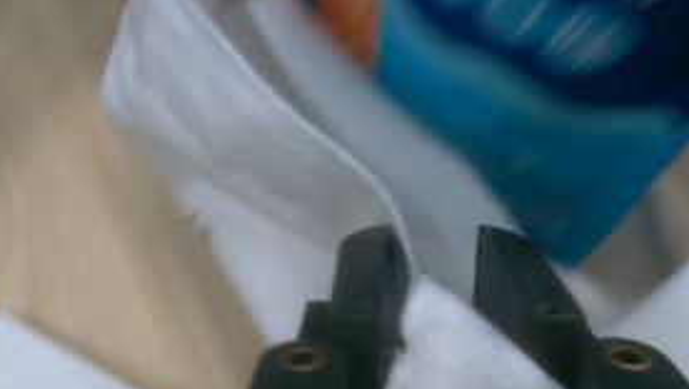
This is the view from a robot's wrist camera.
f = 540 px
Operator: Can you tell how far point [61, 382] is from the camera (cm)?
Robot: 16.7
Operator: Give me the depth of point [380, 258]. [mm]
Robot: 92
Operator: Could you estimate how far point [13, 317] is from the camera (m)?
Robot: 0.176
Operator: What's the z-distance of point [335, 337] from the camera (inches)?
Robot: 3.0
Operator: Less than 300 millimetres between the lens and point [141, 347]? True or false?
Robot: True.
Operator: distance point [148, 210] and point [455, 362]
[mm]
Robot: 146
